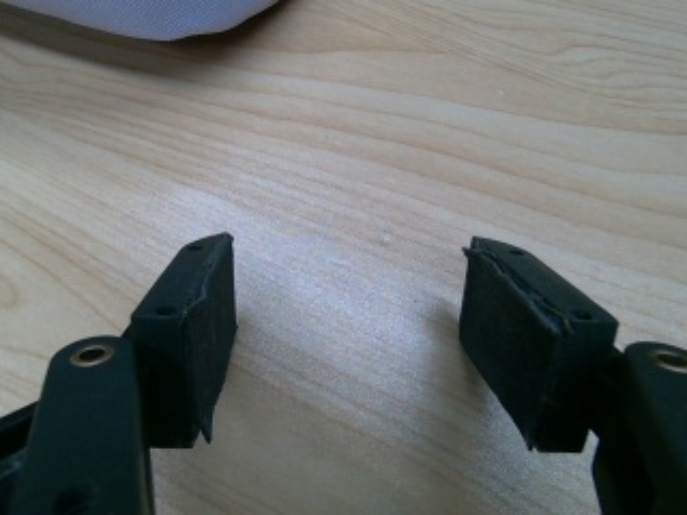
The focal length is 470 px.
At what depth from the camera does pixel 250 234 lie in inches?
4.69

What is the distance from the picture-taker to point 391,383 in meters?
0.103

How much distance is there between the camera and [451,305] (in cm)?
11.3

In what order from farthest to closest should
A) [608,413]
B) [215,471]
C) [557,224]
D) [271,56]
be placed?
1. [271,56]
2. [557,224]
3. [215,471]
4. [608,413]

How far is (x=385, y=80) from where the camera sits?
0.151 m

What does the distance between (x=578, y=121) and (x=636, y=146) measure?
1.8cm

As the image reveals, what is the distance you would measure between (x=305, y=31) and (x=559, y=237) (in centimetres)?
10.7

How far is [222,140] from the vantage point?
134mm

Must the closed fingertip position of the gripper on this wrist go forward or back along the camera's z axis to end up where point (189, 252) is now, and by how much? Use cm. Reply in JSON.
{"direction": "back", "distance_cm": 2.8}

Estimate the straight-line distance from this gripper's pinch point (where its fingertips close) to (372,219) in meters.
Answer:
0.021

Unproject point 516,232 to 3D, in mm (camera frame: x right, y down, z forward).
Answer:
(44, -6, 124)

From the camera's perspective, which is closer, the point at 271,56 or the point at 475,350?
the point at 475,350

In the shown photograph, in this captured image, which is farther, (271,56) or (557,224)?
(271,56)

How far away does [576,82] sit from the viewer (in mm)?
155

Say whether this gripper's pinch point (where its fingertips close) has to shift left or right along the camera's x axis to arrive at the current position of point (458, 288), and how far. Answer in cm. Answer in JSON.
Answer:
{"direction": "right", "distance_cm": 2.7}

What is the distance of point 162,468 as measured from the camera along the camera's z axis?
0.091m

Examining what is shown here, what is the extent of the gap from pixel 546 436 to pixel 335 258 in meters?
0.062

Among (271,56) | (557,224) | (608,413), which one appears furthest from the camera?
(271,56)

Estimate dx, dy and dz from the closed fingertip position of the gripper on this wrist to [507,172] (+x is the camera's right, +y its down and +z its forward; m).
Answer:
(0.045, -0.030, 0.022)

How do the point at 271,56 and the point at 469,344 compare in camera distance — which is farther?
the point at 271,56

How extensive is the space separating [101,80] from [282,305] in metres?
0.099

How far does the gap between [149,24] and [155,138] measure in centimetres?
3.0

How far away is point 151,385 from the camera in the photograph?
67mm

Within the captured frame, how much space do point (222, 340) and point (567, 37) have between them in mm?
159

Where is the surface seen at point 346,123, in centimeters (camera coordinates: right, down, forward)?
(0.1, -4.0, 14.0)

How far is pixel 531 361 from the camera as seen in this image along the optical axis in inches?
2.88

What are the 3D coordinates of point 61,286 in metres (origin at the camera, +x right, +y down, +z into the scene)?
(-0.069, 0.007, 0.108)
